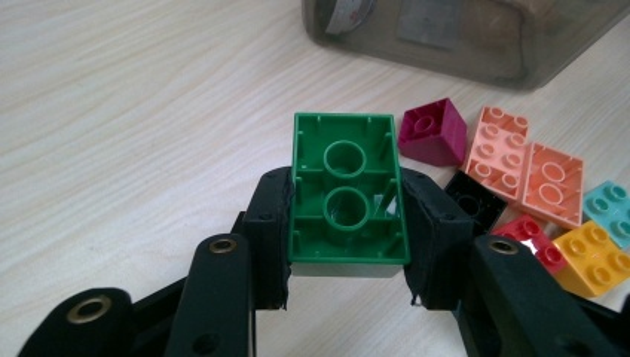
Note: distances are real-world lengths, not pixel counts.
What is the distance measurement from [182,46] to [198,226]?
0.508ft

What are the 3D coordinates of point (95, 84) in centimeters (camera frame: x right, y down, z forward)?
(-16.1, -6.9, 23.4)

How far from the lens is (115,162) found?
0.205 meters

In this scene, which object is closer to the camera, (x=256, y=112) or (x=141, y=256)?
(x=141, y=256)

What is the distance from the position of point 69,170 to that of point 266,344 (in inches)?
6.39

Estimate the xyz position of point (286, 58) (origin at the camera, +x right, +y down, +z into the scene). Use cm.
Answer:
(-2.3, -9.5, 25.6)

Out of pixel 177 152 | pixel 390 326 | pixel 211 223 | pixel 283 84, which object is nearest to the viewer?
pixel 390 326

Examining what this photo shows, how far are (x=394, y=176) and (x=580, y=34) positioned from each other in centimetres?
18.6

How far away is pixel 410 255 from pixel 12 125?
0.267 metres

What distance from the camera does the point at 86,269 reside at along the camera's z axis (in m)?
0.174

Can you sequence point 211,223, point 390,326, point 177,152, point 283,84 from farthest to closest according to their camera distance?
point 283,84, point 177,152, point 211,223, point 390,326

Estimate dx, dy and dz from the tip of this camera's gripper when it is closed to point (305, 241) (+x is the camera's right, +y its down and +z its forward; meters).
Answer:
(-0.012, 0.011, -0.019)

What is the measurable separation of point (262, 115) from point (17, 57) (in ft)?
0.639

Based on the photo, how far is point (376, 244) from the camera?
9.5cm

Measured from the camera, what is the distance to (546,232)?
197 millimetres

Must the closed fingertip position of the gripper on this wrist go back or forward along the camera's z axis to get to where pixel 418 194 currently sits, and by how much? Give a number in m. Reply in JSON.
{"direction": "back", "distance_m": 0.025}

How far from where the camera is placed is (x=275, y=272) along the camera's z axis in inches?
3.08

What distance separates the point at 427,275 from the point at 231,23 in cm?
26.8

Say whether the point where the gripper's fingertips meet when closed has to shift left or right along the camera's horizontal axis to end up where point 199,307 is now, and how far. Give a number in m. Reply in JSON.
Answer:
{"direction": "left", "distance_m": 0.029}

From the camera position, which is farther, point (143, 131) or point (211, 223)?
point (143, 131)

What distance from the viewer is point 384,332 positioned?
0.546ft

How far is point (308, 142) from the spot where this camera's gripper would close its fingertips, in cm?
2.6

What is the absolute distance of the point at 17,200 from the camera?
19.0 cm

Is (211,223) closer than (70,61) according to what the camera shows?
Yes

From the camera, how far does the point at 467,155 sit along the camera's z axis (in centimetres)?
20.0

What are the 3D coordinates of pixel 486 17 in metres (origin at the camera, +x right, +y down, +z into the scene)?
(0.106, -0.100, 0.198)

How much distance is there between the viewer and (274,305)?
0.080m
